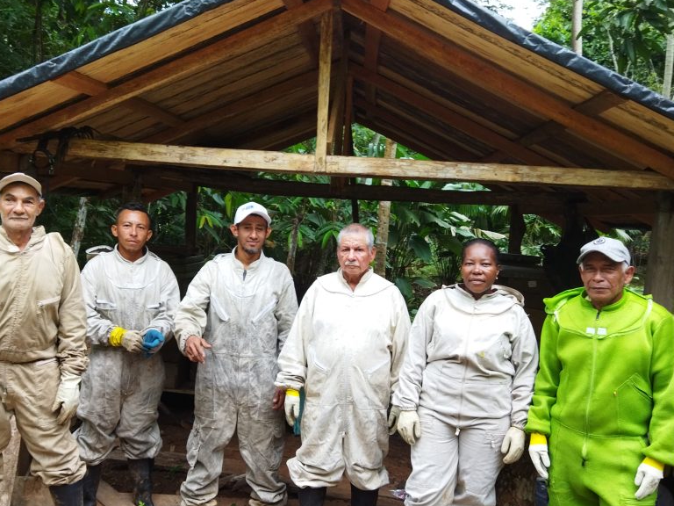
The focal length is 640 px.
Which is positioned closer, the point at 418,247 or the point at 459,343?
the point at 459,343

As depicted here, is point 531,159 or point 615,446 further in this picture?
point 531,159

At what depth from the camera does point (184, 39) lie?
3601 mm

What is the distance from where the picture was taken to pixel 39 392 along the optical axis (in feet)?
10.7

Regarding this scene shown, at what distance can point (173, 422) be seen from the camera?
6222 millimetres

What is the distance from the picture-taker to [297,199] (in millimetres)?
9997

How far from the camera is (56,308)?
3318mm

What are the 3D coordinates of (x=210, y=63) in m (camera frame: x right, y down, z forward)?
(-0.79, -1.17, 3.95)

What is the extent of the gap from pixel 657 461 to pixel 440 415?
3.32 ft

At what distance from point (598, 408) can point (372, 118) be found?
188 inches

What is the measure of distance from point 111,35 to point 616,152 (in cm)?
301

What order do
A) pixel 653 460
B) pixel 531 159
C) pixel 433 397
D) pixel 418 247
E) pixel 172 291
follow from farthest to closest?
pixel 418 247 → pixel 531 159 → pixel 172 291 → pixel 433 397 → pixel 653 460

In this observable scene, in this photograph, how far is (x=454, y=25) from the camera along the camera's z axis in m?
3.45

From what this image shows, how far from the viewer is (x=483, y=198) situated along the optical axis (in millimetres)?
6803

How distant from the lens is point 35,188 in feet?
10.6

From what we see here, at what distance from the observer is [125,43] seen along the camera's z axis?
127 inches

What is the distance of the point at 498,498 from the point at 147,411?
7.21ft

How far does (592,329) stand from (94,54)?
2.82 metres

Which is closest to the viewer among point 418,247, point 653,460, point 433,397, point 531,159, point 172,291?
point 653,460

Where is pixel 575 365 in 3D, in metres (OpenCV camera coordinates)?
(1.14, 0.54, 3.19)

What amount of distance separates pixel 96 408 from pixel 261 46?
257 cm

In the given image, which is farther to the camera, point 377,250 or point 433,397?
point 377,250

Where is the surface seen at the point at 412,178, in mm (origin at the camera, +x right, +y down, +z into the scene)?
(467, -460, 4053)
